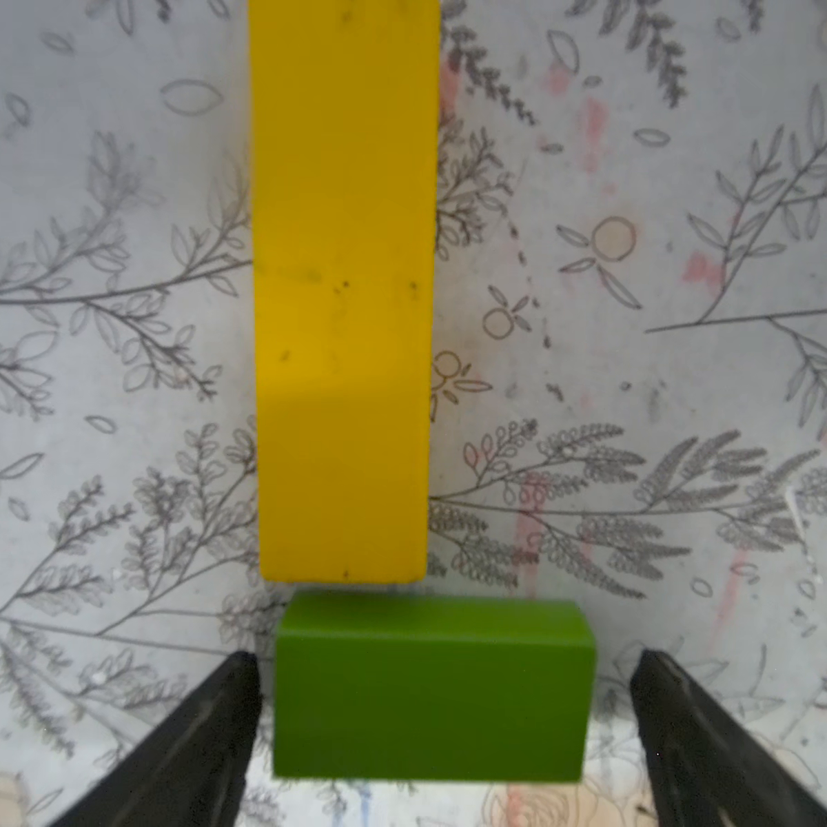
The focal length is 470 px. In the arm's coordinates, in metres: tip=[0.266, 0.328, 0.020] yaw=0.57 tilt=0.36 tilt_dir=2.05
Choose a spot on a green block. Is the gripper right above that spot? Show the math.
Green block: pixel (419, 687)
Spot straight below the gripper: (449, 678)
Offset right in the image ≈ -0.006 m
Offset up in the image ≈ 0.005 m
Image right, in the arm's axes = (cos(yaw), sin(yaw)) = (cos(0.57), sin(0.57)) = (0.842, 0.540)
Image up, in the arm's axes = (-sin(yaw), cos(yaw)) = (-0.540, 0.842)
Move = offset right · image right + offset up · image up = -0.006 · (0.842, 0.540) + 0.005 · (-0.540, 0.842) = (-0.008, 0.001) m
New position = tip + move = (0.266, 0.328) + (-0.008, 0.001) = (0.258, 0.329) m
Distance to move = √((-0.008)² + 0.001²) = 0.008 m
Lined up (within 0.02 m)? 0.008 < 0.02, so yes
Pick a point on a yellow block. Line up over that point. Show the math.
Yellow block: pixel (345, 58)
Spot straight below the gripper: (449, 678)
Offset right in the image ≈ -0.017 m
Offset up in the image ≈ 0.103 m
Image right, in the arm's axes = (cos(yaw), sin(yaw)) = (cos(0.57), sin(0.57)) = (0.842, 0.540)
Image up, in the arm's axes = (-sin(yaw), cos(yaw)) = (-0.540, 0.842)
Move = offset right · image right + offset up · image up = -0.017 · (0.842, 0.540) + 0.103 · (-0.540, 0.842) = (-0.070, 0.078) m
New position = tip + move = (0.266, 0.328) + (-0.070, 0.078) = (0.196, 0.406) m
Distance to move = √((-0.070)² + 0.078²) = 0.105 m
Lined up before the move (within 0.02 m)? 0.105 ≥ 0.02, so no
